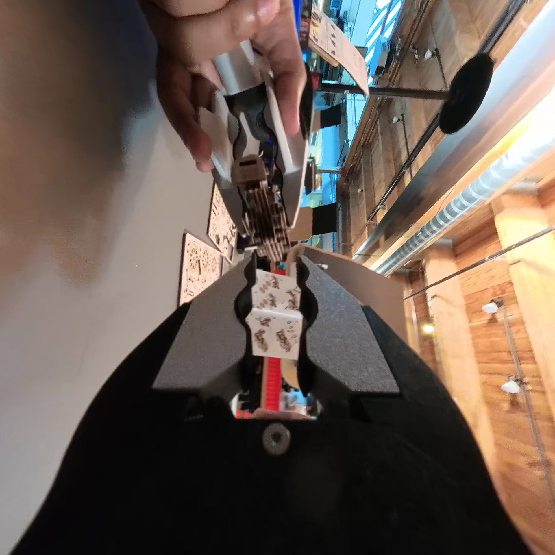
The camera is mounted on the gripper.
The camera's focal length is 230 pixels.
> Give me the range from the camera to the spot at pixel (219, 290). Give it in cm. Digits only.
10.0
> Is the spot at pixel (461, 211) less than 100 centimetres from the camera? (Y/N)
N.
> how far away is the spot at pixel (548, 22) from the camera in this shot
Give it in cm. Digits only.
155.4
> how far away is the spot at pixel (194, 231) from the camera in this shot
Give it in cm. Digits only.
26.9
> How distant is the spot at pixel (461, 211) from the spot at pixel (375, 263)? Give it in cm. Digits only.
235.3
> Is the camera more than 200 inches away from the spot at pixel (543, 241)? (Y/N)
N.
